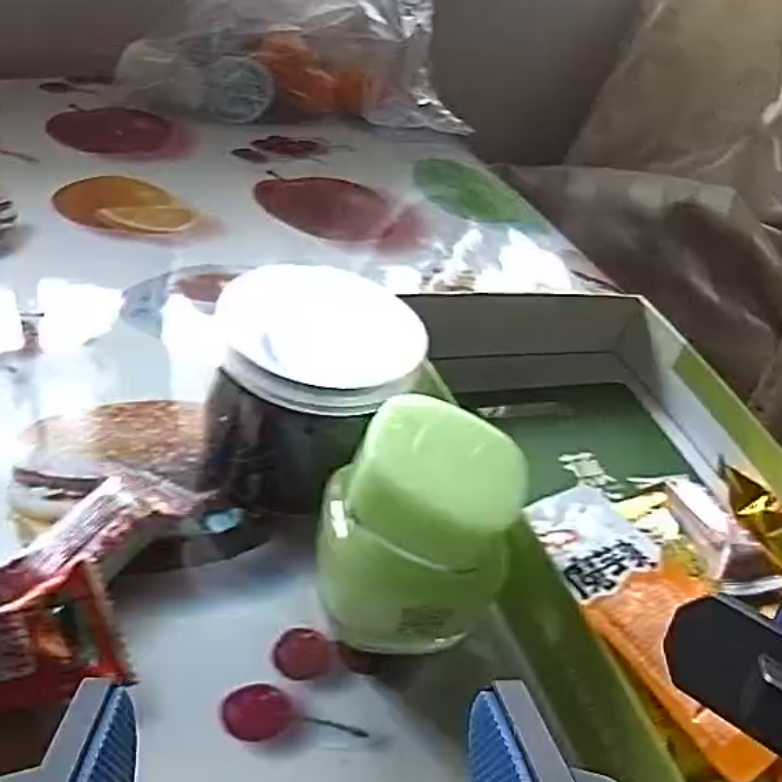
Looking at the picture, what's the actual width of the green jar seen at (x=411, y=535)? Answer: 2.1 in
